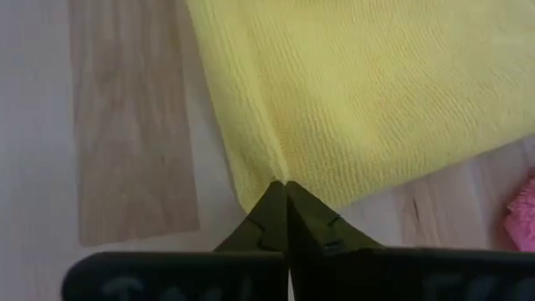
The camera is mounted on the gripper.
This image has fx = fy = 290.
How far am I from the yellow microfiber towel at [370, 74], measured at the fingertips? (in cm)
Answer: 6.5 cm
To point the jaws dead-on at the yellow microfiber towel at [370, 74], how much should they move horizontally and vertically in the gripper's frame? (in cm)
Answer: 4.1 cm to the right; 4.0 cm up
